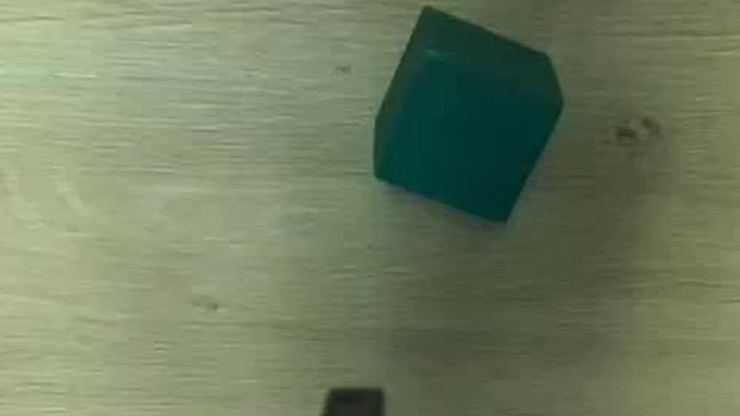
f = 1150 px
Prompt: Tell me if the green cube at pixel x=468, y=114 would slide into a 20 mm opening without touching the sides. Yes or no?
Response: No

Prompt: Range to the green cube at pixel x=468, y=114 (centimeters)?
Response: 38.5

